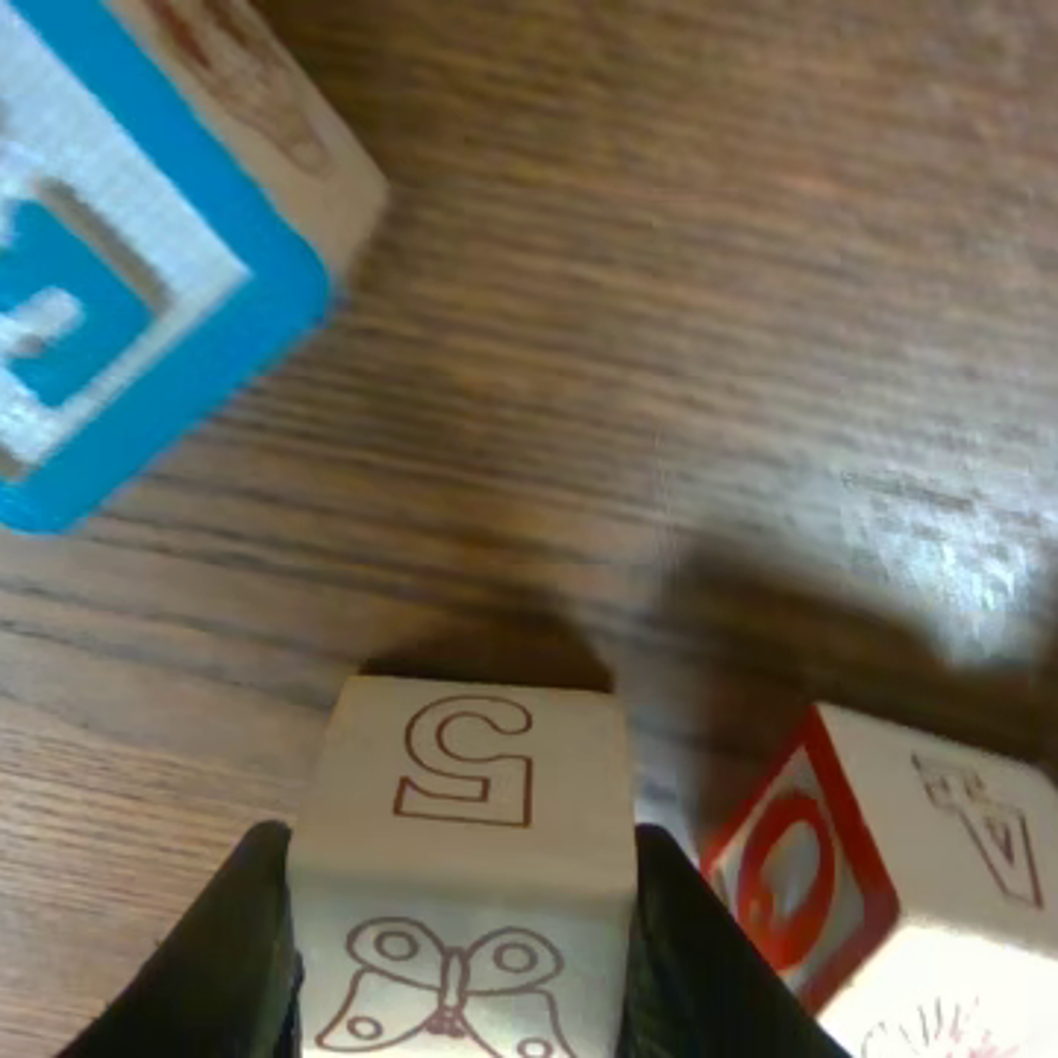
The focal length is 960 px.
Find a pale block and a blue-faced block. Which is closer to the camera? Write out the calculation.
Pale block: at (459, 853), depth ≈ 8.2 cm
Blue-faced block: at (30, 201), depth ≈ 5.4 cm
Depths: 5.4 < 8.2
Closer: blue-faced block
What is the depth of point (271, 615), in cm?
10.5
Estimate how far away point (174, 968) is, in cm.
6.5
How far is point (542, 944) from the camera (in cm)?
8.0
